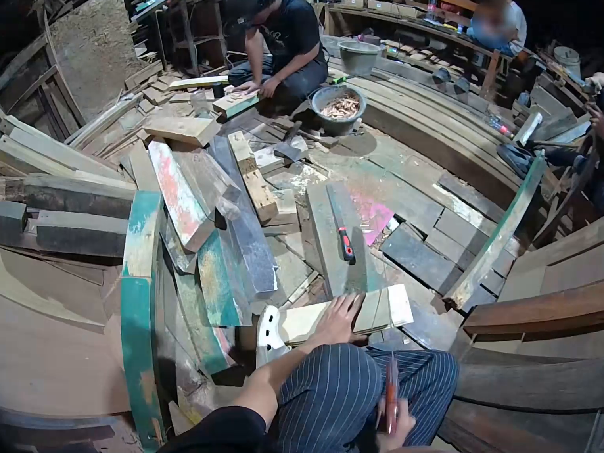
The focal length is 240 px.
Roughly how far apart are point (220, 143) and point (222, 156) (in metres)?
0.119

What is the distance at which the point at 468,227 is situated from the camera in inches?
32.17

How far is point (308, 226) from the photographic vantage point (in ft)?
2.810

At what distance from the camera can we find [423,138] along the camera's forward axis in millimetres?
1027

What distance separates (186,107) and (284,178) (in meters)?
0.987

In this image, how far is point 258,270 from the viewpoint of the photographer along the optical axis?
601mm

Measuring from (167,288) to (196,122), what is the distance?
23.50 inches

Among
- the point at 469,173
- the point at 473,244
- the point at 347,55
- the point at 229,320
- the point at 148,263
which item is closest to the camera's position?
the point at 229,320

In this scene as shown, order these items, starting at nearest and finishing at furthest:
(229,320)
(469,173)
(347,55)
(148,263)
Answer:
(229,320) < (148,263) < (469,173) < (347,55)

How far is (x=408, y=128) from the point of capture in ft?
3.391

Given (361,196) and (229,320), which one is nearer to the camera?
(229,320)

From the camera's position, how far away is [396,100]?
3.630ft

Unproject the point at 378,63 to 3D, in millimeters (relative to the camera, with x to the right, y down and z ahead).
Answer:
(606, -1320, 1583)

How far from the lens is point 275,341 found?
53.6 cm

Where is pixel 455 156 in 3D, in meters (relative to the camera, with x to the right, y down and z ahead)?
(0.761, -0.345, 1.001)

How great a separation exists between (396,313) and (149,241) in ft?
2.326

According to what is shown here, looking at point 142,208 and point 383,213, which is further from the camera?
point 383,213

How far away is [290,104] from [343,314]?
3.659ft

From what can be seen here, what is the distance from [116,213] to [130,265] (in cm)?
28.6

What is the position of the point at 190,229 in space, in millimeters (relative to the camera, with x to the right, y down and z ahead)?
(-298, 8, 603)

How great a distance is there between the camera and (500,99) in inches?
48.91

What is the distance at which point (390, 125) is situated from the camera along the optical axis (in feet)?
3.534

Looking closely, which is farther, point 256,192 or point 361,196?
point 361,196
